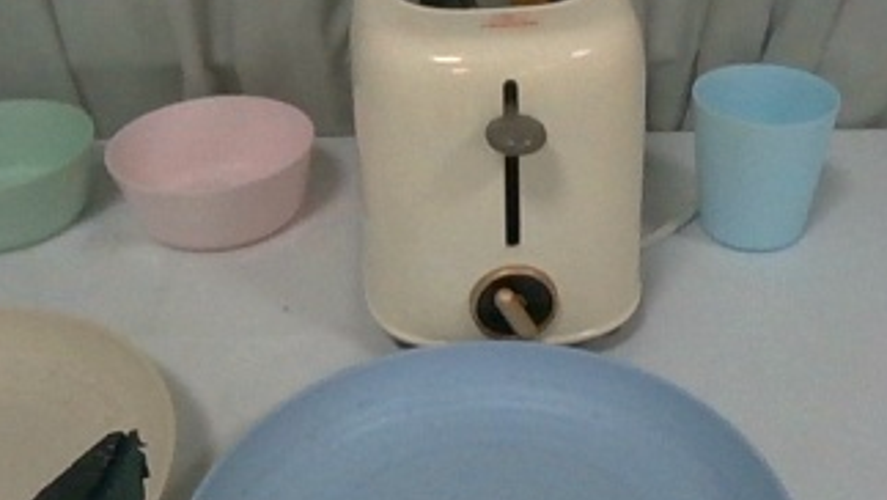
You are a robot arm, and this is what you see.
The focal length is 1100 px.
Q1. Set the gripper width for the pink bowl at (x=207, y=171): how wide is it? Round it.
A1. 11 cm.

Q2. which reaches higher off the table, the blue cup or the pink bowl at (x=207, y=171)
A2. The blue cup.

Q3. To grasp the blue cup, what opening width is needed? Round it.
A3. 7 cm.

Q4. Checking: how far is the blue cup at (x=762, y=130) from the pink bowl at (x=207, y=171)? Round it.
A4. 33 cm.

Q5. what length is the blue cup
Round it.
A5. 10 cm.

